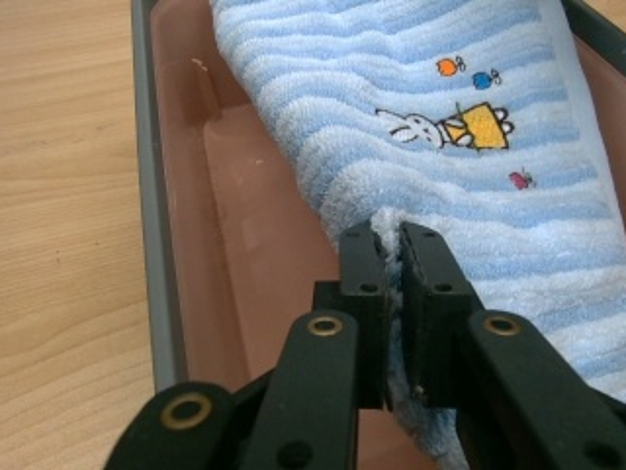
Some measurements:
Judging from the image, how far is the small white rabbit near [411, 126] from pixel [439, 288]? (in cm) Just the number.
Answer: 10.9
Give me the depth of pixel [44, 351]. (in cm) Just the number.
Answer: 19.6
Depth reading at the small white rabbit near [411, 126]? (in cm) Just the number.
Answer: 17.2
Which of the two, pixel [167, 314] or pixel [493, 328], is further from the camera?
Answer: pixel [167, 314]
please estimate depth for pixel [439, 288]
(in cm) Just the number.
Answer: 7.9
So which is further, pixel [63, 83] or pixel [589, 51]?
Answer: pixel [63, 83]
